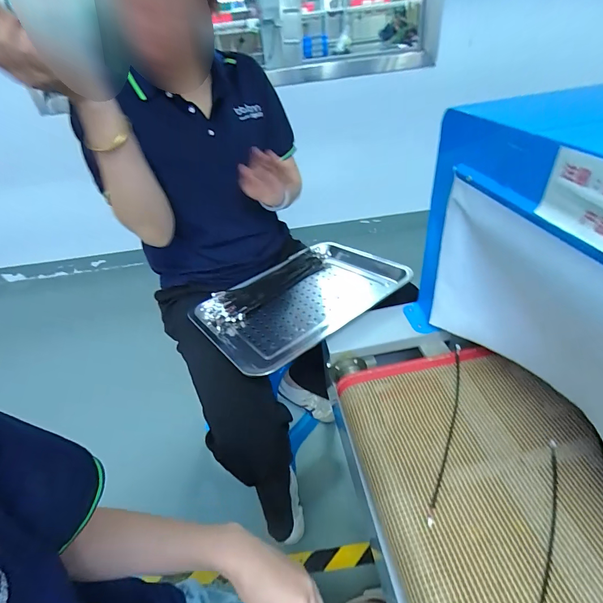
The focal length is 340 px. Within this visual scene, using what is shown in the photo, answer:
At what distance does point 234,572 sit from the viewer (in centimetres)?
33.7

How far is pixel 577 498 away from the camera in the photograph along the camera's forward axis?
15.02 inches

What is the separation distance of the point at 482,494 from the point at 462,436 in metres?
0.07

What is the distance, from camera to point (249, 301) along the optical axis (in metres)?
0.71

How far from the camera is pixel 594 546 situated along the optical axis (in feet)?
1.15

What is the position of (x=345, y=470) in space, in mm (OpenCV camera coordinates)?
(126, 484, 987)

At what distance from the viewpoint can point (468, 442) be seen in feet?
1.45

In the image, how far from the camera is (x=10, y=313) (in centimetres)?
209.0

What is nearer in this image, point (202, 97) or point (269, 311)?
point (269, 311)

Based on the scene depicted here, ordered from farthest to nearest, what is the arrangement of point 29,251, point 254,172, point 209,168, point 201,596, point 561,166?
point 29,251
point 209,168
point 254,172
point 201,596
point 561,166

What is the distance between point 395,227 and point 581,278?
1.69 meters

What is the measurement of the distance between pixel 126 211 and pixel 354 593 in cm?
93.1

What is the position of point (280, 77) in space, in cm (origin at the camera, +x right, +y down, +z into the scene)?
(-10.0, -105.6, 161.9)

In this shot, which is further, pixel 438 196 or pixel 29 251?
pixel 29 251

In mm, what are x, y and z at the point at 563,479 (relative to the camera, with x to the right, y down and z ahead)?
(303, 206, 398)

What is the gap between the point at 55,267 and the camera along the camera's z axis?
211.7cm

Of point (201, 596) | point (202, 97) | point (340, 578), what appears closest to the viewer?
point (201, 596)

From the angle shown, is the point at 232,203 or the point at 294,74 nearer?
the point at 232,203

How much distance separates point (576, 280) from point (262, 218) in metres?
0.62

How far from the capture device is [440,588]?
0.34 meters

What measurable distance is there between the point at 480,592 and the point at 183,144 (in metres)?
0.81

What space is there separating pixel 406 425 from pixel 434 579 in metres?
0.17

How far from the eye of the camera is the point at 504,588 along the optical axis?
32.8cm
